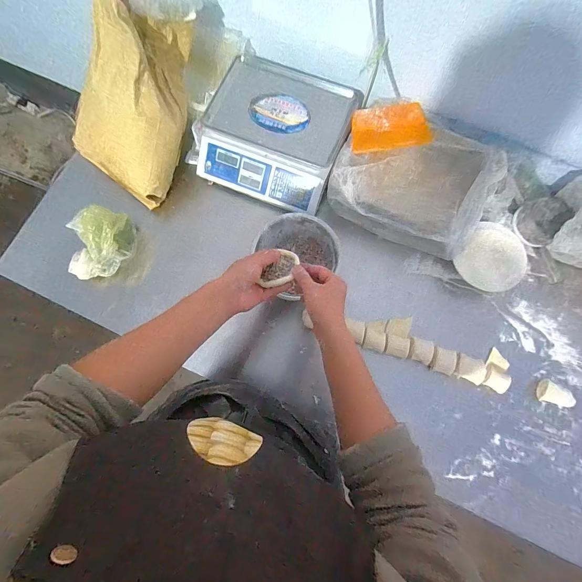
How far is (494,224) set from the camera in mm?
740

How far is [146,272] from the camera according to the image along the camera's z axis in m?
0.855

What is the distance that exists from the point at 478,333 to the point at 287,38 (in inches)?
35.31

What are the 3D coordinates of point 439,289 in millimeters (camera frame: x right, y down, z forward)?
(377, -3, 771)

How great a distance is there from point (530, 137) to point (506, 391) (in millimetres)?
613

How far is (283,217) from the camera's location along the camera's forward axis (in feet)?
2.400

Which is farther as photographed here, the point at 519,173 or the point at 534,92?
the point at 519,173

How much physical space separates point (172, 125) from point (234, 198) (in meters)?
0.215

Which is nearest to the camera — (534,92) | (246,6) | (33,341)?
(534,92)

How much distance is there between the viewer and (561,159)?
0.740 metres

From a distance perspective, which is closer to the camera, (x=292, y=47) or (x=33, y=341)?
(x=292, y=47)

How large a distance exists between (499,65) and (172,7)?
2.413 feet

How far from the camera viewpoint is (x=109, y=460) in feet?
0.940

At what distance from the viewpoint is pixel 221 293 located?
1.536 feet

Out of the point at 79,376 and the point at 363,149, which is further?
the point at 363,149

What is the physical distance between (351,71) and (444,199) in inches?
16.16

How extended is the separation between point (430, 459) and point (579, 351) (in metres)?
0.448

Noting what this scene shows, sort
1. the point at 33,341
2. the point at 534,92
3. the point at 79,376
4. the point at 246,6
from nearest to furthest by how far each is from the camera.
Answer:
the point at 79,376, the point at 534,92, the point at 246,6, the point at 33,341

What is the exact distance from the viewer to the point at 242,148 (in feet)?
2.508

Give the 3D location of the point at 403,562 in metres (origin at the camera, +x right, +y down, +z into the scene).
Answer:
(0.110, 0.265, 0.297)

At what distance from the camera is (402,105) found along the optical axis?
2.505 feet

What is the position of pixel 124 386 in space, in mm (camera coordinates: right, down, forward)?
(-202, 115, 368)

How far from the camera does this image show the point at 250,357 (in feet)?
3.398
